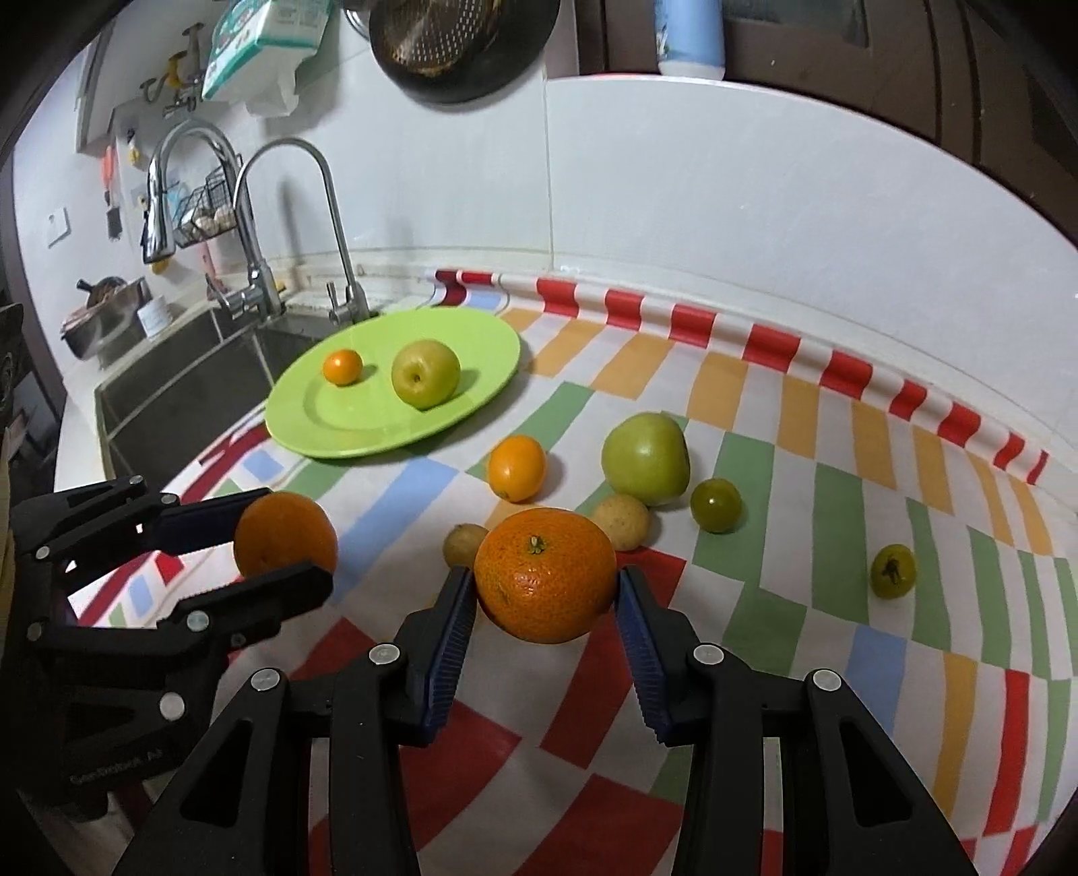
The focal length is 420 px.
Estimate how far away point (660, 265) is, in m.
0.344
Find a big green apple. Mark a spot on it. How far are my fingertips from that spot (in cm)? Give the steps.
Where the fingertips would meet: pixel (548, 577), depth ≈ 12.9 cm
Big green apple: pixel (646, 459), depth ≈ 19.7 cm
Ahead = object depth - fingertip depth = 19.7 - 12.9 = 6.8 cm
Right of the fingertips ≈ 4.8 cm
Down from the fingertips ≈ -3.9 cm
Straight-line distance = √(ahead² + right² + down²) = √(6.8² + 4.8² + (-3.9)²) = 9.2 cm
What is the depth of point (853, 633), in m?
0.154
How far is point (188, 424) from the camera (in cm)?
35.8
